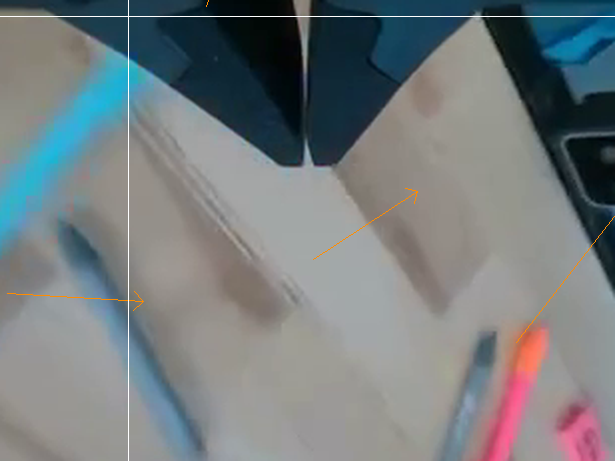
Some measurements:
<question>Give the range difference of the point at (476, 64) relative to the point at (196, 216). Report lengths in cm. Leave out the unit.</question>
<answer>5.2</answer>
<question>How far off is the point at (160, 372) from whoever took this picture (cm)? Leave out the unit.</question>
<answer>21.0</answer>
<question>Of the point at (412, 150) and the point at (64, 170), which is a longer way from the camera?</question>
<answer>point at (412, 150)</answer>
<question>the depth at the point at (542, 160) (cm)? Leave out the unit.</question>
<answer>29.0</answer>
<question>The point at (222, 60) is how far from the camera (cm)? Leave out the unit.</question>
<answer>7.1</answer>
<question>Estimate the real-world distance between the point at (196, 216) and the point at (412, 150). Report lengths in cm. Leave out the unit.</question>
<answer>9.0</answer>
